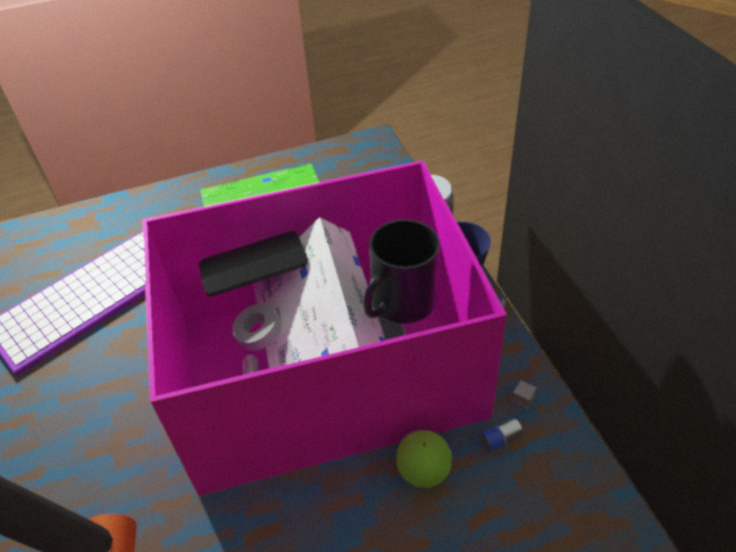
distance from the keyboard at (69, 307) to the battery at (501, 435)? around 70.4 cm
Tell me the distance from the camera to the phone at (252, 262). around 92.3 cm
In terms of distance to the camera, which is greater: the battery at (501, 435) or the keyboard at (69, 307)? the keyboard
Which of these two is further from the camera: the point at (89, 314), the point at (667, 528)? the point at (667, 528)
